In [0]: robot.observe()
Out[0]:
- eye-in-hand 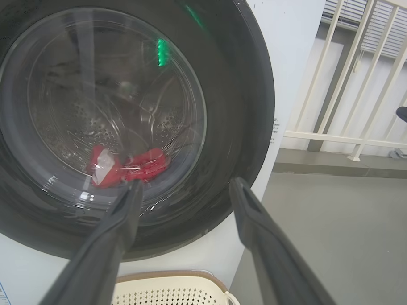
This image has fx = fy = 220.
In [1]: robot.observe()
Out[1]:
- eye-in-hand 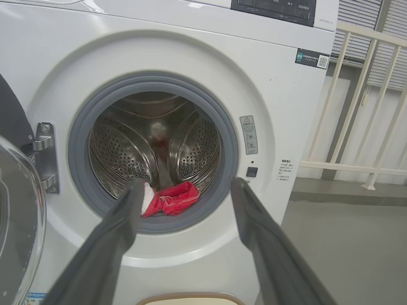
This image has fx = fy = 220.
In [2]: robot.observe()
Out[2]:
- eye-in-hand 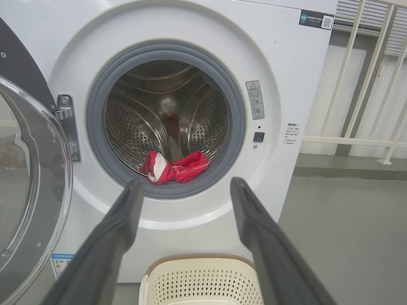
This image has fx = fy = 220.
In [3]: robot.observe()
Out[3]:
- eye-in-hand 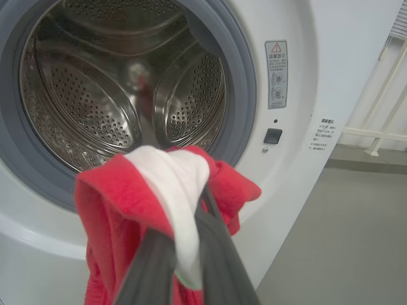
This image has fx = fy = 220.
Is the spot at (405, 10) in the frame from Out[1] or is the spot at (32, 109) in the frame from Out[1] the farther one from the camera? The spot at (405, 10) in the frame from Out[1].
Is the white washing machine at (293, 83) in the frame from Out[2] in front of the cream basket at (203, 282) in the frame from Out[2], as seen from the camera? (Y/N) Y.
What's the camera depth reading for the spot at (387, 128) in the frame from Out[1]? 63.3 inches.
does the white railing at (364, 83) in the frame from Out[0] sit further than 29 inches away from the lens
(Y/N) Y.
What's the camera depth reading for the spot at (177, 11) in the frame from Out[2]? 15.3 inches.
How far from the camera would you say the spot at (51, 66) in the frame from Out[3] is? 20.7 inches.
